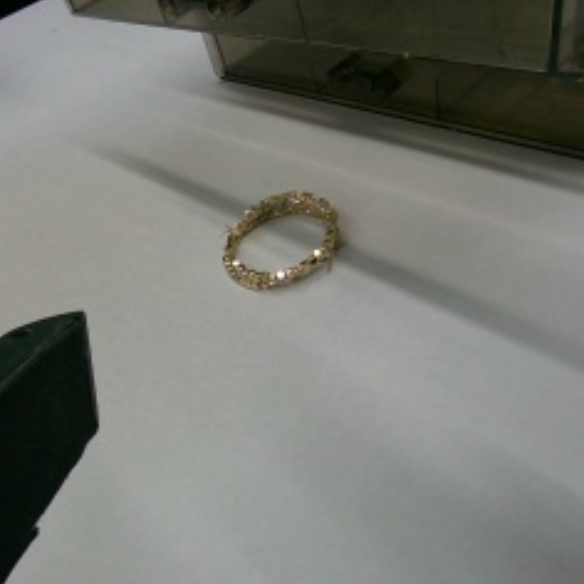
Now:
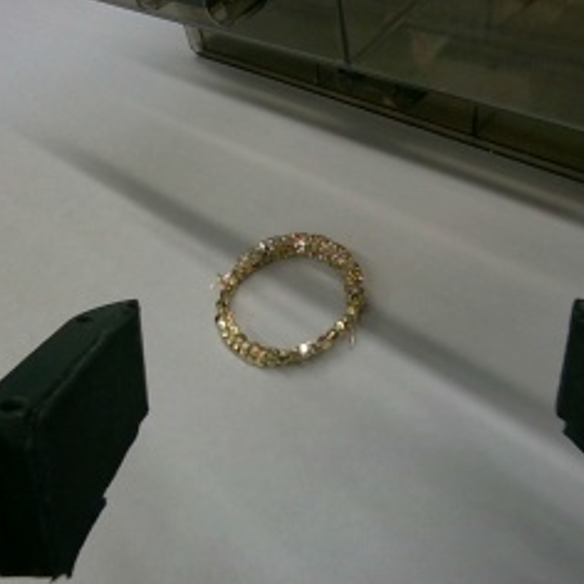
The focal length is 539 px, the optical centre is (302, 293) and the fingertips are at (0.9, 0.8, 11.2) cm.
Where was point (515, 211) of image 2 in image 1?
[470, 171]
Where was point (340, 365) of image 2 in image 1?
[319, 284]
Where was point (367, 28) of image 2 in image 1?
[325, 12]
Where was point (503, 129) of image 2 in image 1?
[461, 113]
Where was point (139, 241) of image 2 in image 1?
[167, 212]
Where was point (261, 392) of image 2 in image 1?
[255, 306]
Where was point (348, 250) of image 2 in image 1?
[328, 202]
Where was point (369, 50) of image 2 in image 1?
[323, 28]
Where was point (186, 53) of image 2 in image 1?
[213, 78]
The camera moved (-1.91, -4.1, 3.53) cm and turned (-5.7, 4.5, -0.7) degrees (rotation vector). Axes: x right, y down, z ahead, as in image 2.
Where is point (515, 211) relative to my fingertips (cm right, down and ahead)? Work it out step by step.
Same point in image 1: (470, 171)
Lens distortion: small
With the camera's turn undone = (470, 171) rotated by (5.7, -4.5, 0.7) degrees = (430, 118)
Parallax in y = 118 - 211 = -93 px
Pixels from centre = 118 - 293 = -175 px
Depth = (focal length * move down - pixels from centre * move ahead) / parallax = (539 * (-4.1) - (-175) * 3.53) / (-93) = (-2209.9 - (-617.75)) / (-93) = -1592.15 / (-93) = 17.1 cm
Right of the camera = (x - centre x) * depth / focal length = (515 - 302) * 17.1 / 539 = 6.8 cm
Down from the camera = (y - centre y) * depth / focal length = (211 - 293) * 17.1 / 539 = -2.6 cm
Offset = (right, down, depth) - fingertips = (6.8, -2.6, 17.1) - (0.9, 0.8, 11.2) = (5.9, -3.4, 5.9) cm
Would the fingertips close on that exact spot? no
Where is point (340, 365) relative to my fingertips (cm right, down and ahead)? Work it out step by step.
Same point in image 1: (319, 284)
Lens distortion: small
With the camera's turn undone = (319, 284) rotated by (5.7, -4.5, 0.7) degrees = (277, 230)
Parallax in y = 230 - 365 = -135 px
Pixels from centre = 230 - 293 = -63 px
Depth = (focal length * move down - pixels from centre * move ahead) / parallax = (539 * (-4.1) - (-63) * 3.53) / (-135) = (-2209.9 - (-222.39)) / (-135) = -1987.51 / (-135) = 14.7 cm
Right of the camera = (x - centre x) * depth / focal length = (340 - 302) * 14.7 / 539 = 1.0 cm
Down from the camera = (y - centre y) * depth / focal length = (365 - 293) * 14.7 / 539 = 2.0 cm
Offset = (right, down, depth) - fingertips = (1.0, 2.0, 14.7) - (0.9, 0.8, 11.2) = (0.1, 1.2, 3.5) cm
Would the fingertips close on that exact spot? no
